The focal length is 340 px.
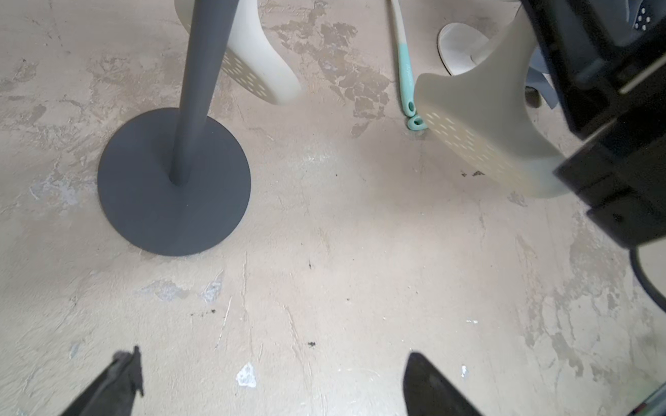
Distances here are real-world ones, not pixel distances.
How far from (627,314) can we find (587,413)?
0.161 m

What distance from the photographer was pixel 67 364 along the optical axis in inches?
8.83

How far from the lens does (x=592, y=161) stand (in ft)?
0.401

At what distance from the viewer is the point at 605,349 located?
49.4 cm

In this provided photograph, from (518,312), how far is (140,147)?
0.445m

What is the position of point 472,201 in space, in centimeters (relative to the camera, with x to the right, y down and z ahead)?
(17.0, -1.1, 47.0)

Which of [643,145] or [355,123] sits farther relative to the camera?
[355,123]

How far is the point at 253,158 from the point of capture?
33.9 cm

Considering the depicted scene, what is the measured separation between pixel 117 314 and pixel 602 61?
31.0 centimetres

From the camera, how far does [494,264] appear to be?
0.453 m

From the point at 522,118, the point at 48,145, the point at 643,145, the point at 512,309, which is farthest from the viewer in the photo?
the point at 512,309

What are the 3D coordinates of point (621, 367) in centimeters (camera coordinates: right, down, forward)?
(33.5, 17.4, 49.6)

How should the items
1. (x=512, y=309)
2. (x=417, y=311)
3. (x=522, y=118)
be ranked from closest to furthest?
(x=522, y=118) → (x=417, y=311) → (x=512, y=309)

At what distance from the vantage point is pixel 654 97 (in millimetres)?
118

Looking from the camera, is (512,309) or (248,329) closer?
(248,329)

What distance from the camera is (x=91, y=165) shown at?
26.3 centimetres

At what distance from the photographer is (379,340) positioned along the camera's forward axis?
1.150 feet

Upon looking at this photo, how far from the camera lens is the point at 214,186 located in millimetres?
307

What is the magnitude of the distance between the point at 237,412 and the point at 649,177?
0.278m

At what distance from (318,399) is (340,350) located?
0.042 m

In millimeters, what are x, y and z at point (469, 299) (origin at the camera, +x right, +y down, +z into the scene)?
(143, 92, 418)

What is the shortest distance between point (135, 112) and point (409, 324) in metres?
0.334

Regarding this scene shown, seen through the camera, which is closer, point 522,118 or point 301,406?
point 522,118
